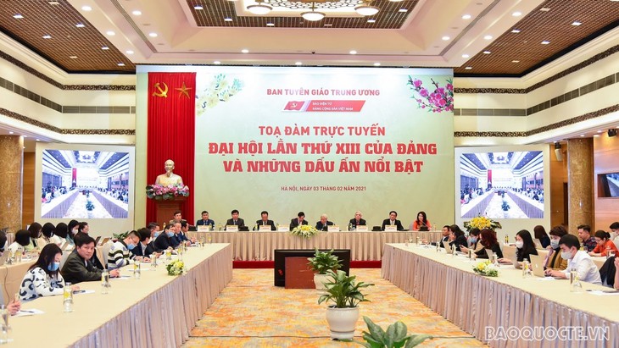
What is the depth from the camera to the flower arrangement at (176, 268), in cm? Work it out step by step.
Edge pixels: (165, 267), (185, 267)
True span across the view ≈ 18.1 cm
Apparent span = 185 − 165 = 20 px
Focal length ≈ 640 px
Depth = focal length × true span / apparent span = 640 × 18.1 / 20 = 579.2 cm
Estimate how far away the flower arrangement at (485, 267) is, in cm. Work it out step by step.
Edge pixels: (472, 266), (498, 271)
True span across the view ≈ 25.1 cm
Apparent span = √((498 − 472)² + (271 − 266)²) = 26 px
Depth = focal length × true span / apparent span = 640 × 25.1 / 26 = 617.8 cm
